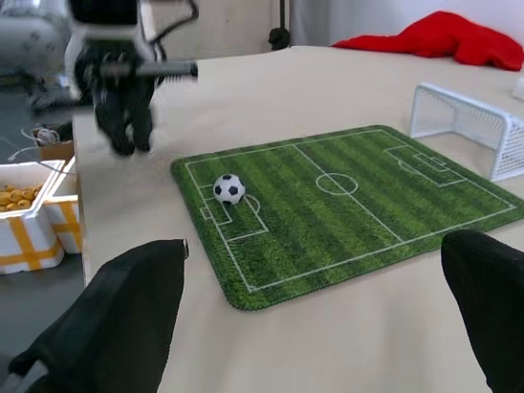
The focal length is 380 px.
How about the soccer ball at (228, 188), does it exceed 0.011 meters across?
Yes
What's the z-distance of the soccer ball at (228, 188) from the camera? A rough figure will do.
0.27 meters
